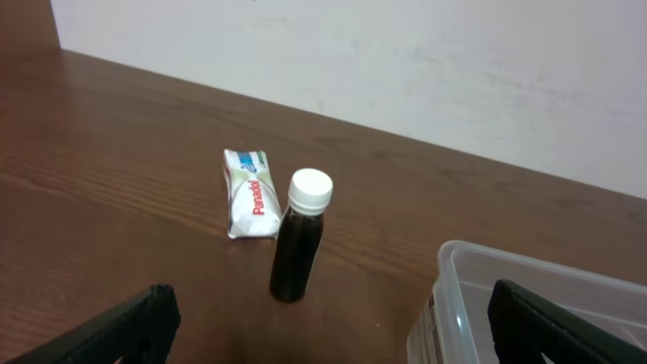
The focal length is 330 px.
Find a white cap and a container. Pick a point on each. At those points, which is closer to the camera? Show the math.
White cap: at (310, 185), depth ≈ 22.2 cm
Container: at (450, 335), depth ≈ 16.1 cm
Comparison: 16.1 < 22.2
Closer: container
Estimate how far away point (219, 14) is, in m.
0.531
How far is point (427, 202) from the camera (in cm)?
44.5
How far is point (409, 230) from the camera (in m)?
0.388
